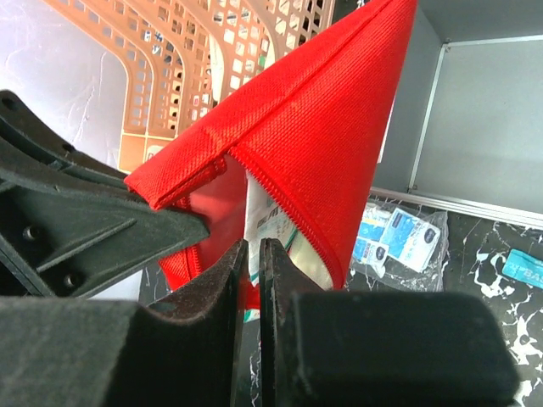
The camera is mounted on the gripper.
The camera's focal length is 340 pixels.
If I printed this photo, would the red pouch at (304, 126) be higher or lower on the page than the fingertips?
Higher.
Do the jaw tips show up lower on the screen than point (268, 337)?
No.
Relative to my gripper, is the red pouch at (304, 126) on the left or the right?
Right.
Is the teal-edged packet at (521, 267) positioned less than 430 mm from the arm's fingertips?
Yes.
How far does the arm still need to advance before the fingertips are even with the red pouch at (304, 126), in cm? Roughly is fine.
3 cm.
